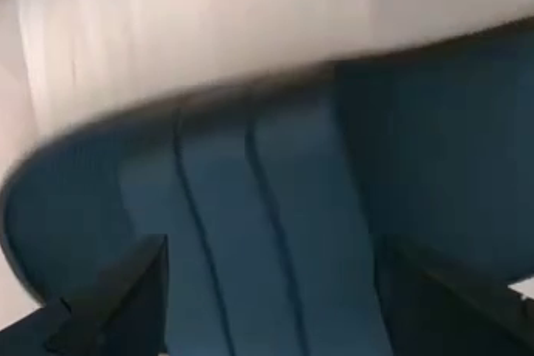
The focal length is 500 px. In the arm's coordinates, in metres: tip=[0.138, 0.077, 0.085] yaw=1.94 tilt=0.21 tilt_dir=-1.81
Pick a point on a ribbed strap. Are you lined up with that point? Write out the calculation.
Ribbed strap: pixel (259, 236)
Where the gripper would land: (281, 200)
Error right in the image ≈ -0.007 m
Error up in the image ≈ -0.011 m
Image right, in the arm's axes = (cos(yaw), sin(yaw)) = (cos(1.94), sin(1.94)) = (-0.361, 0.933)
Image up, in the arm's axes = (-sin(yaw), cos(yaw)) = (-0.933, -0.361)
Move = error right · image right + error up · image up = -0.007 · (-0.361, 0.933) + (-0.011) · (-0.933, -0.361) = (0.013, -0.003) m
New position = tip + move = (0.138, 0.077) + (0.013, -0.003) = (0.151, 0.074) m
Length of the move = √(0.013² + (-0.003)²) = 0.013 m
Lined up (within 0.02 m)? 0.013 < 0.02, so yes
